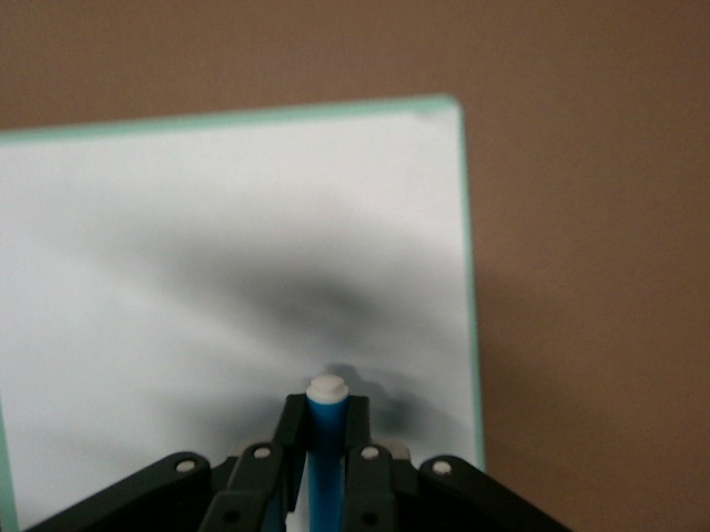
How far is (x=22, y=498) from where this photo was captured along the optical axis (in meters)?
0.191

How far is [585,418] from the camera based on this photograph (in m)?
0.196

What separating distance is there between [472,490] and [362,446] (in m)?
0.033

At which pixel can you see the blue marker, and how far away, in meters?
(325, 467), 0.158 meters

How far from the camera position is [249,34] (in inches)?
7.03

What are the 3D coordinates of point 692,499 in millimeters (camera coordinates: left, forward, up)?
(-158, 201, -109)

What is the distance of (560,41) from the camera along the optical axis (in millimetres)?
182

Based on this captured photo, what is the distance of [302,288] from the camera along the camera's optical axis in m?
0.186

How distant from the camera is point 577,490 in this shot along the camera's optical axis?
0.199 meters

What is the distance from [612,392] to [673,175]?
0.101 meters

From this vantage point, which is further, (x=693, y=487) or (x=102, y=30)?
(x=693, y=487)

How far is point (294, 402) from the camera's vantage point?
15.0 cm

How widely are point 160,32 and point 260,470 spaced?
17.5 centimetres

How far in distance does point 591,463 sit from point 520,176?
137 millimetres

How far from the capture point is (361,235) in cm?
18.5

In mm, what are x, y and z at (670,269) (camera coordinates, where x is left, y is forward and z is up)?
(-141, 192, -1)
